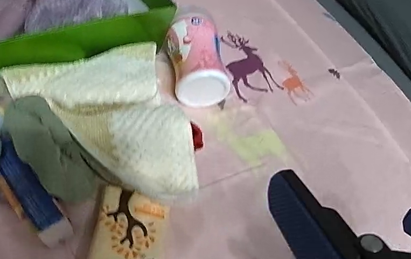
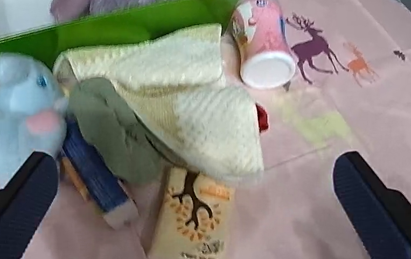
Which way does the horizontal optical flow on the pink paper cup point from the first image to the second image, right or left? Right.
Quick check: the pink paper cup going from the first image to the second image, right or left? Right.
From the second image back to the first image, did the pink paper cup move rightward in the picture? No.
